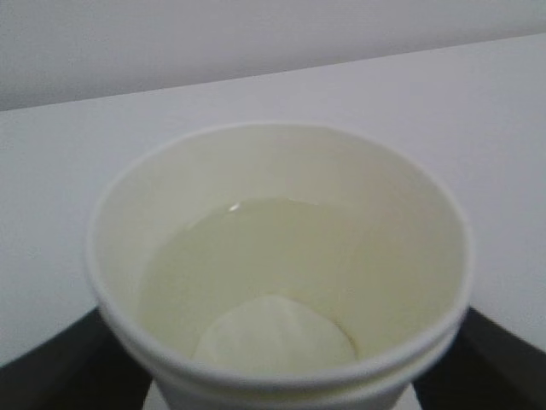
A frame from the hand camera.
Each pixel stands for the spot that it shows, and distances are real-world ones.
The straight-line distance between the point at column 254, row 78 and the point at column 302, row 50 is 6.9 cm.
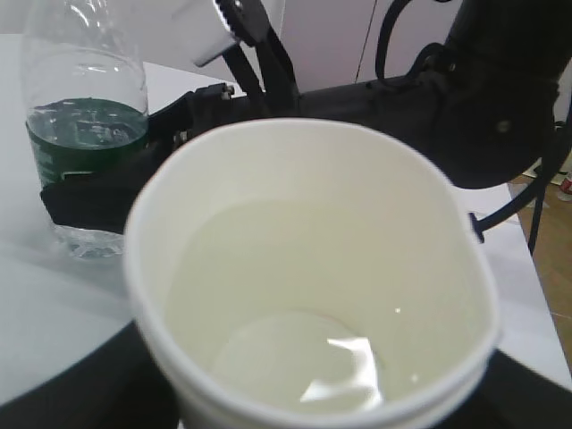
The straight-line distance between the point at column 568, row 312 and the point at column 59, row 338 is 150.8 cm.
